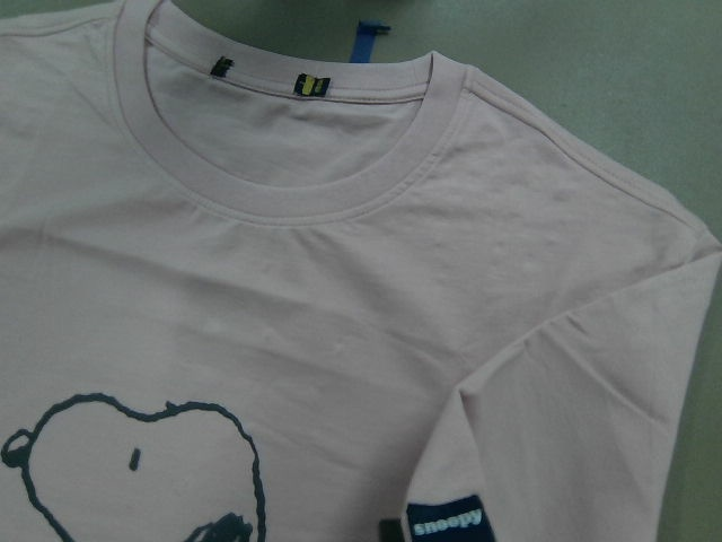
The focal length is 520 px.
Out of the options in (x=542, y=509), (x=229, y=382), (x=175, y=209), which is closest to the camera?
(x=542, y=509)

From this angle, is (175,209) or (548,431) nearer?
(548,431)

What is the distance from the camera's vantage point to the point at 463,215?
0.245 metres

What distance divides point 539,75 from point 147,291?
220 mm

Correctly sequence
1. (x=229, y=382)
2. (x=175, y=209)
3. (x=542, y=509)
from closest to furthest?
1. (x=542, y=509)
2. (x=229, y=382)
3. (x=175, y=209)

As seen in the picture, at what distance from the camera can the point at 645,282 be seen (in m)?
0.231

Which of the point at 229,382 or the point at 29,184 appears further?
the point at 29,184

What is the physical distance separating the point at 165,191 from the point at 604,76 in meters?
0.226

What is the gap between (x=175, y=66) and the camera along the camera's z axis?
0.910 ft

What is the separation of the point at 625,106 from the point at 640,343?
0.117 meters

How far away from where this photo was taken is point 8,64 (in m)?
0.284

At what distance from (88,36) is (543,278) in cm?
27.2

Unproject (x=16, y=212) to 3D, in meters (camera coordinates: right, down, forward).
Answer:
(-0.172, -0.028, 0.258)

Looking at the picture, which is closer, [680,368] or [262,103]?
[680,368]

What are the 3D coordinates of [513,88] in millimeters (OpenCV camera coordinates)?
(76, -91, 262)

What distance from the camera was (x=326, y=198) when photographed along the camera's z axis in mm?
251

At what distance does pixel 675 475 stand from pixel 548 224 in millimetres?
116

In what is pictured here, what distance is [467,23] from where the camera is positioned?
0.274m

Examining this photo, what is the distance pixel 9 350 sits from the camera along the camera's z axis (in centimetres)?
23.8

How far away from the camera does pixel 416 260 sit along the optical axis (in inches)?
9.45

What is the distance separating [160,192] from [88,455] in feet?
0.406

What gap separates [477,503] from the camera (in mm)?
182

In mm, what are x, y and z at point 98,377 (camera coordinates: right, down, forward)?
(-118, 48, 232)
